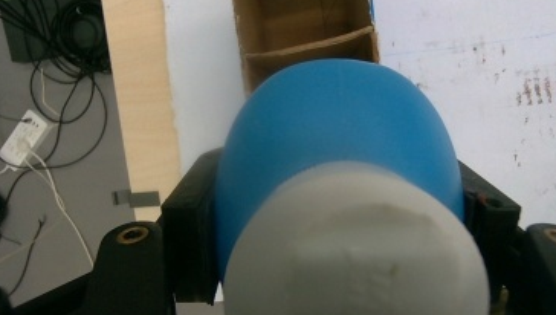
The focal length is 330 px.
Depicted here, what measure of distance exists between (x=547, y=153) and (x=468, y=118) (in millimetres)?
102

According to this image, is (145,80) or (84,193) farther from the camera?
(84,193)

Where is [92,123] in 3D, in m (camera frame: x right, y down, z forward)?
(-0.630, -0.117, 1.148)

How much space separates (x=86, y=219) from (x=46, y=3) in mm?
723

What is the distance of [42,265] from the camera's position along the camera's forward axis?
126.3 cm

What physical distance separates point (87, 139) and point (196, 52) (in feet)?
3.051

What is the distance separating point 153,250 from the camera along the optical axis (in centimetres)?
6.6

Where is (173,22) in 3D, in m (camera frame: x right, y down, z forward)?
(-0.130, -0.169, 0.414)

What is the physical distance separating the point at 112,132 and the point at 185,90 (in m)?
0.849

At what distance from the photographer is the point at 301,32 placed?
15.34 inches

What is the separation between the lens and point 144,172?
18.31 inches

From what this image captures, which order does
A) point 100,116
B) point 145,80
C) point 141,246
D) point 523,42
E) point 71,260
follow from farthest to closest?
point 71,260 → point 100,116 → point 145,80 → point 523,42 → point 141,246

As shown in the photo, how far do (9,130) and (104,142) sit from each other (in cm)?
34.8

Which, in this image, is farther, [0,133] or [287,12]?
[0,133]

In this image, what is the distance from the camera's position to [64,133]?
1.168 meters

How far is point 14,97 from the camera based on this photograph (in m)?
1.167

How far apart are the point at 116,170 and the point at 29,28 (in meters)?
0.521

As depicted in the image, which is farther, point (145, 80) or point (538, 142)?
point (145, 80)

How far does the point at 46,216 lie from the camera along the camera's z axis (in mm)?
1230

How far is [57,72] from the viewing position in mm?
1136

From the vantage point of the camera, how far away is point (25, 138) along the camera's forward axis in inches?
46.53

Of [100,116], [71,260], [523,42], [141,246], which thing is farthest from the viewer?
[71,260]

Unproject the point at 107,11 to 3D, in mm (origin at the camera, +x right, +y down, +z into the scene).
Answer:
(-225, -193, 441)
